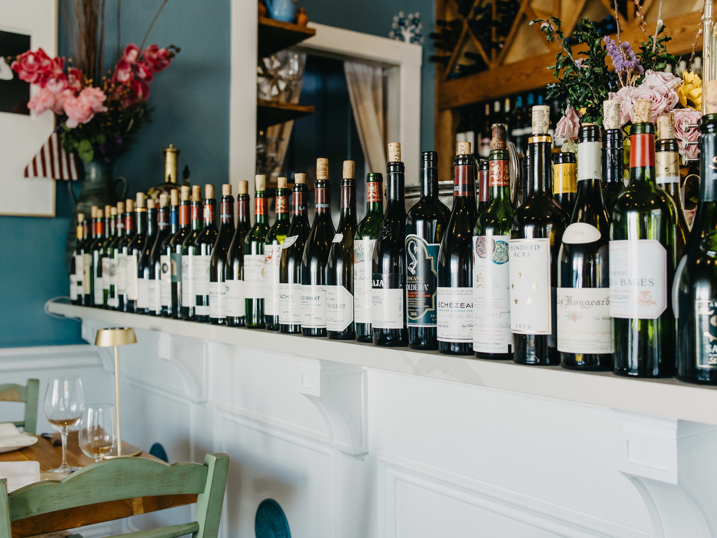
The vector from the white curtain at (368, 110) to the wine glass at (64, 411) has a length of 225 cm.
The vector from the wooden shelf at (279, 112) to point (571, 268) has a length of 212 cm.
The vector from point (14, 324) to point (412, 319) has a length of 171 cm.
